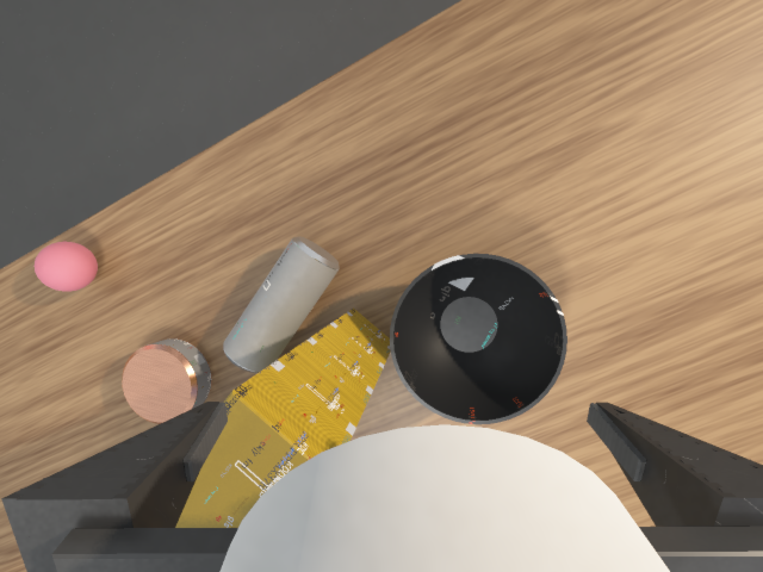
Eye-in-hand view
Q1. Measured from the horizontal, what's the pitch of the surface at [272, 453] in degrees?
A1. 0

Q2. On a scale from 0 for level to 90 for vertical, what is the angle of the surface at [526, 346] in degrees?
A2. 54

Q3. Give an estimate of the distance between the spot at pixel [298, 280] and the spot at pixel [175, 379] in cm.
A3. 17.3

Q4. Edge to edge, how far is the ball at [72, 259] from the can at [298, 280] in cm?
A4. 16.5

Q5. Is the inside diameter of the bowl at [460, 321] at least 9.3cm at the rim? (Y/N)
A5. Y.

